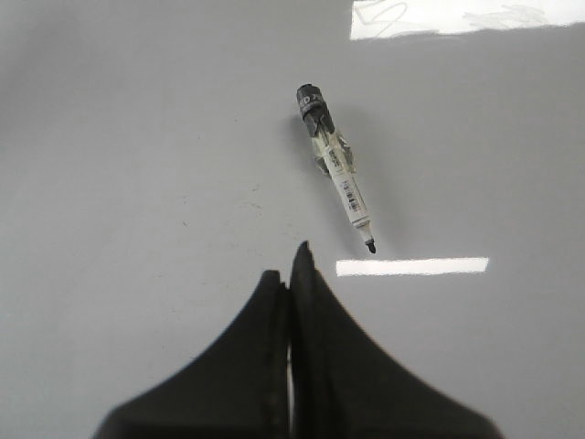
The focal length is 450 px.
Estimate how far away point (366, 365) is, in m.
0.075
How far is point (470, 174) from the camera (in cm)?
35.3
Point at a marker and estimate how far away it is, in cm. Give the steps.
Pixel: (334, 157)
Opposite edges: (298, 88), (369, 226)
Size in pixels = √((369 − 298)² + (226 − 88)²) = 155 px
True size ≈ 11.8 cm
Depth = focal length × true size / size in pixels = 450 × 11.8 / 155 = 34.3 cm
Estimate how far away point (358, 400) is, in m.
0.063
